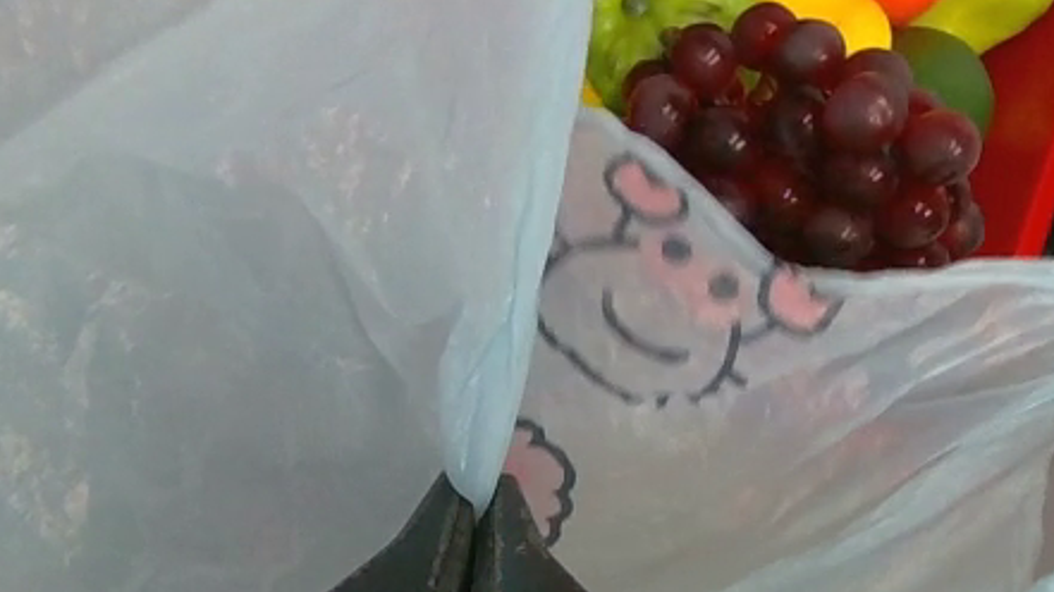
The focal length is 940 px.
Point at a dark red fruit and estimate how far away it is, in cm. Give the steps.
Location: (660, 106)
Edges: (635, 93), (689, 123)
Size in pixels = sqrt((689 - 635)^2 + (123 - 93)^2) = 62 px
True size ≈ 1.8 cm
Distance from the camera = focal length * true size / size in pixels = 940 * 1.8 / 62 = 27.3 cm
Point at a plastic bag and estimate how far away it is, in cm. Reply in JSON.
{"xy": [168, 106], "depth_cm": 25.0}
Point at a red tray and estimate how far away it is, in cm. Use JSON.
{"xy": [1048, 70], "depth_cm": 41.0}
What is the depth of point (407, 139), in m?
0.238
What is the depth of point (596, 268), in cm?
20.6
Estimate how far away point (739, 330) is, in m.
0.211
